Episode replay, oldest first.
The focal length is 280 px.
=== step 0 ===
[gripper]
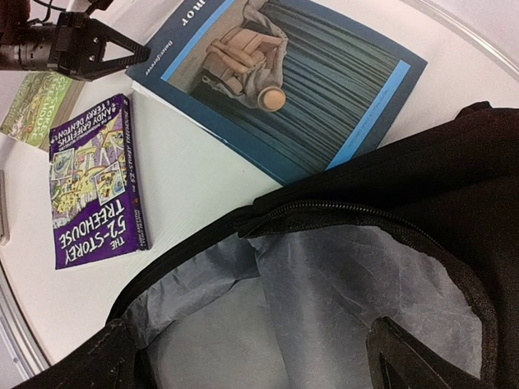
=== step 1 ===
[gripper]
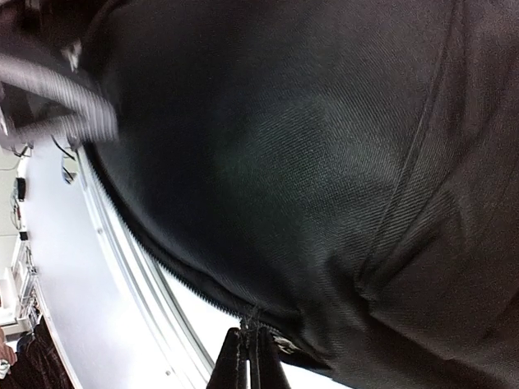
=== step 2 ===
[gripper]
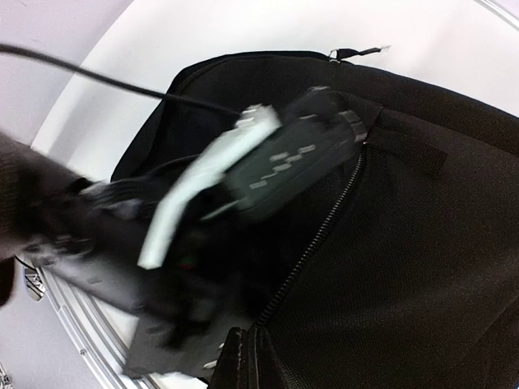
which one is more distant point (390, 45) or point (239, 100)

point (390, 45)

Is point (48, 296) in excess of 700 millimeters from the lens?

No

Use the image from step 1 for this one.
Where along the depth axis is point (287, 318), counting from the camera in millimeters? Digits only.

145

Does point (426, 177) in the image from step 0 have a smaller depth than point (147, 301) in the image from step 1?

Yes

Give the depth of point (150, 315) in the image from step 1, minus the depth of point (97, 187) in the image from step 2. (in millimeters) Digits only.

225

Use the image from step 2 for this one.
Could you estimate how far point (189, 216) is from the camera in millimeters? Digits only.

119

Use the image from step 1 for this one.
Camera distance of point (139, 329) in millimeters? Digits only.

358

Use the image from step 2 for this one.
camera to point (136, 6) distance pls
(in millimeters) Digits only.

438

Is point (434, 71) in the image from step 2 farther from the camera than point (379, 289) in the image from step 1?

Yes

